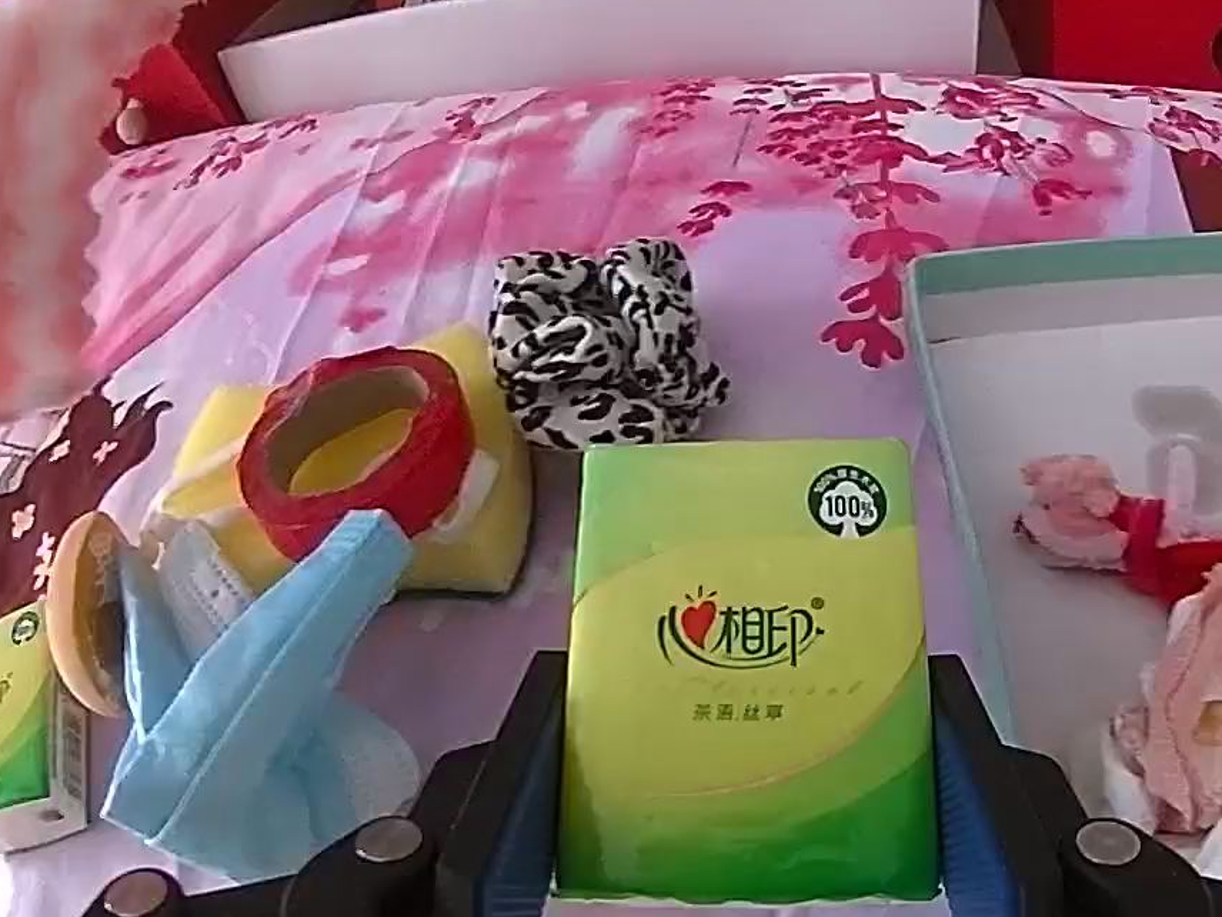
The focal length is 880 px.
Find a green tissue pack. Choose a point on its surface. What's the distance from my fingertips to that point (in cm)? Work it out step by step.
Where the fingertips would meet: pixel (743, 687), depth ~ 12.9 cm
Green tissue pack: pixel (748, 734), depth ~ 10.2 cm
Forward = object depth - fingertip depth = 10.2 - 12.9 = -2.7 cm
Right of the fingertips ~ 0.0 cm
Down from the fingertips ~ -0.2 cm
Distance = sqrt(forward**2 + right**2 + down**2) = sqrt((-2.7)**2 + 0.0**2 + (-0.2)**2) = 2.7 cm
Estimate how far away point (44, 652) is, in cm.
17.6
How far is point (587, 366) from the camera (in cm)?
19.7
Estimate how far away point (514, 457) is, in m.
0.201
